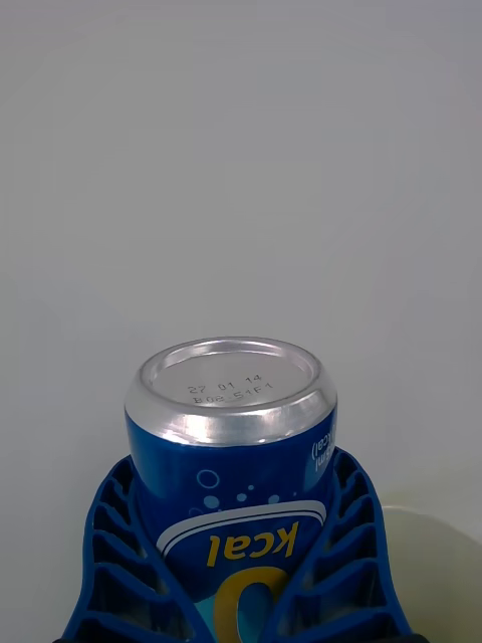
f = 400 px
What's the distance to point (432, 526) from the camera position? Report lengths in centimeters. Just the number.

42.6

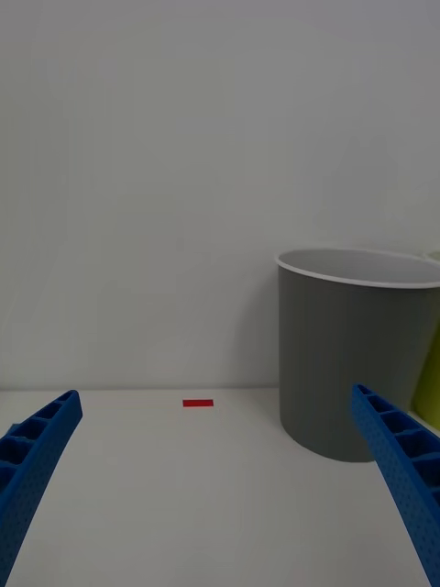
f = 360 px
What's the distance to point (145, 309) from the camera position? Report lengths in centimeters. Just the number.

53.3

